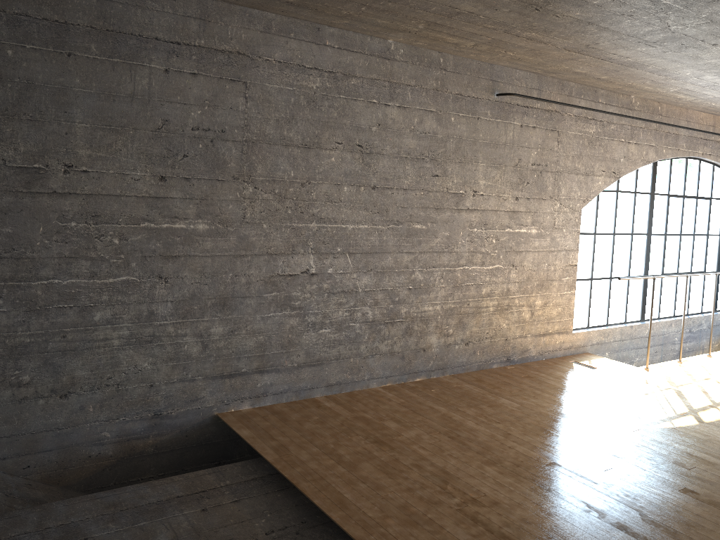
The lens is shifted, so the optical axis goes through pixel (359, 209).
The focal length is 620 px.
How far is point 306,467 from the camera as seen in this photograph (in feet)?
10.5

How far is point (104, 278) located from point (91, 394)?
647 millimetres

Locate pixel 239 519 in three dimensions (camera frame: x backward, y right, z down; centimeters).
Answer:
(-283, -55, 141)

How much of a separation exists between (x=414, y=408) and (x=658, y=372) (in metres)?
2.59

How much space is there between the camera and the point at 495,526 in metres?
2.75

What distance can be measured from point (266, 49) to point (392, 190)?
4.42 feet

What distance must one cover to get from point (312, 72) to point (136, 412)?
2343 millimetres

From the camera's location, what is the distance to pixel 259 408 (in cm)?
400

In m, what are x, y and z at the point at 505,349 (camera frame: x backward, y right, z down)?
(-5.32, 1.25, 1.20)

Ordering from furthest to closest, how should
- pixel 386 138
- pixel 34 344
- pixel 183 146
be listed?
pixel 386 138 → pixel 183 146 → pixel 34 344

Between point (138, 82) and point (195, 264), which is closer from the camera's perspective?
point (138, 82)

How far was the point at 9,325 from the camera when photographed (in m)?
3.19

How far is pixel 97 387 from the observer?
345 cm

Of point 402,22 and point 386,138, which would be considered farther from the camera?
point 386,138

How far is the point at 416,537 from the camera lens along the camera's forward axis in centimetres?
263

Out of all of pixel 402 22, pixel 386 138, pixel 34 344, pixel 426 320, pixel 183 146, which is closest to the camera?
pixel 34 344

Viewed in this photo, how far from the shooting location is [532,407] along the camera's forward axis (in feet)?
14.2

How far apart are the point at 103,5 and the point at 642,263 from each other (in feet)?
105

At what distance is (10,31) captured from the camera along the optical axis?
3.10 meters

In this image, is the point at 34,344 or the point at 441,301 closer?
the point at 34,344

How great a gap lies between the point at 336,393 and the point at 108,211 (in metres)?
2.00

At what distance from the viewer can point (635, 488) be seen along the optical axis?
3.20 metres

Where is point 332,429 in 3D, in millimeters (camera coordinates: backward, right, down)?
(-3718, -166, 1320)
